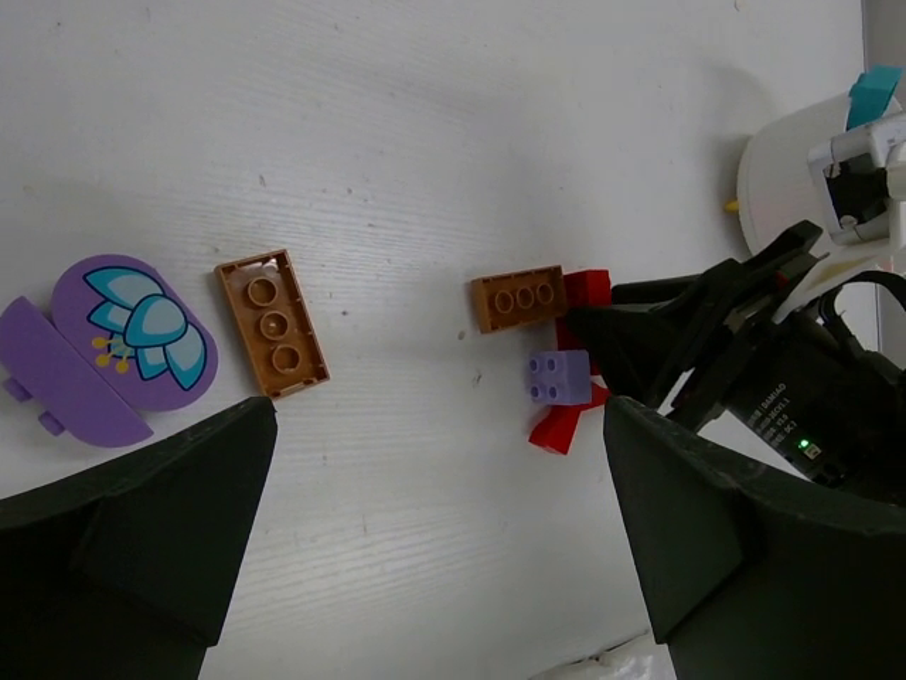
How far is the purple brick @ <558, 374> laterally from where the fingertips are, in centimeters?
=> About 6.5 cm to the right, I think.
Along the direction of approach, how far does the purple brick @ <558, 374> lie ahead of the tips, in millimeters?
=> About 108 mm.
